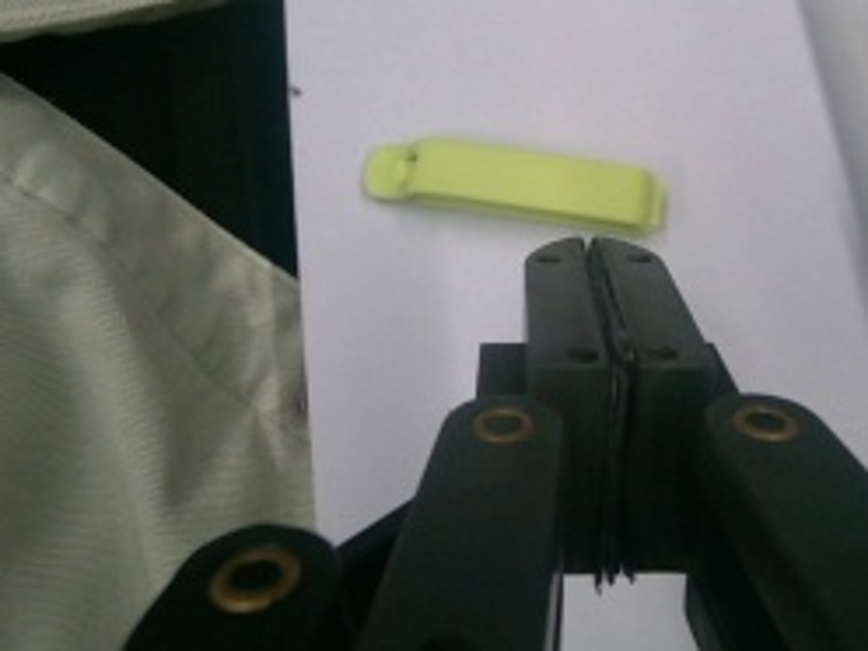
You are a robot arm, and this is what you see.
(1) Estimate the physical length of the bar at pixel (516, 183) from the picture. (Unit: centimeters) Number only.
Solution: 6.9
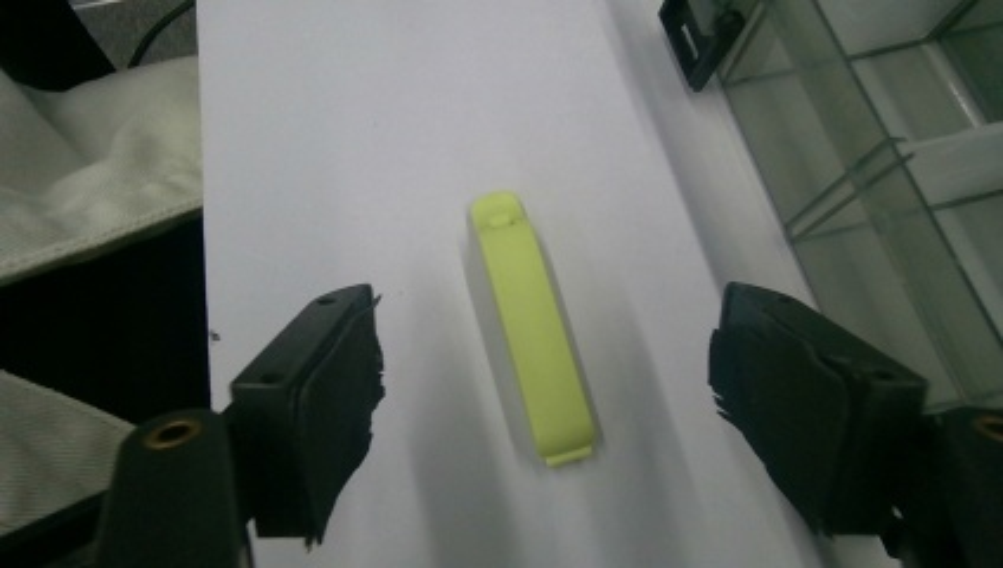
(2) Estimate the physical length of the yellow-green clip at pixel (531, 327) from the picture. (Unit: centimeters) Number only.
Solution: 6.8
